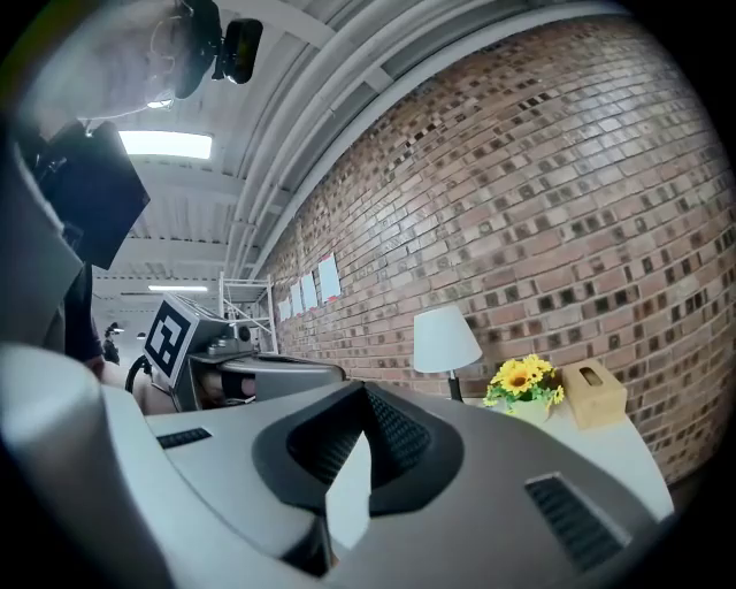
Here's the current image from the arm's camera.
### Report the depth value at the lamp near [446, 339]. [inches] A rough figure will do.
17in

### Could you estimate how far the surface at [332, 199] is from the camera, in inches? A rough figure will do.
45in

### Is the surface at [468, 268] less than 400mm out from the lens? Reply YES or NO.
NO

